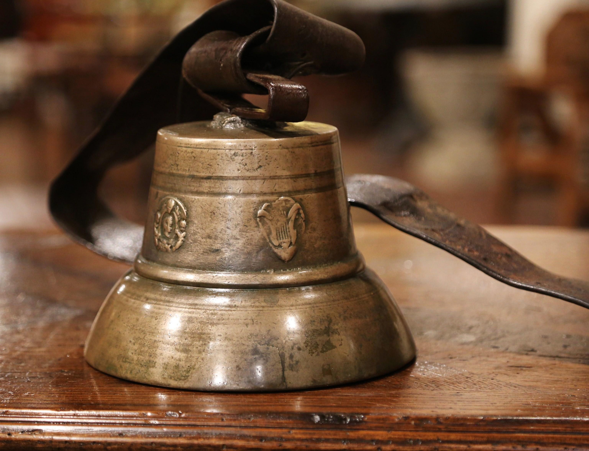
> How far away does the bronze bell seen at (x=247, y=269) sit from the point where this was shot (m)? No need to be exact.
0.63 meters
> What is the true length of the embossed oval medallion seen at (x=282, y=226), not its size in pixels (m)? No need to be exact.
0.03 meters
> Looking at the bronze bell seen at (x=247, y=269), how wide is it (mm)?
149 millimeters
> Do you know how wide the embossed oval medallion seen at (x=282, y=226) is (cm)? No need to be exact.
2 centimeters
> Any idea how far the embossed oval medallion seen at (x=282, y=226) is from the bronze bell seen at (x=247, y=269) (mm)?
28 millimeters
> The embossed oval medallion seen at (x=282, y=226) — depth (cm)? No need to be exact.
63 centimeters
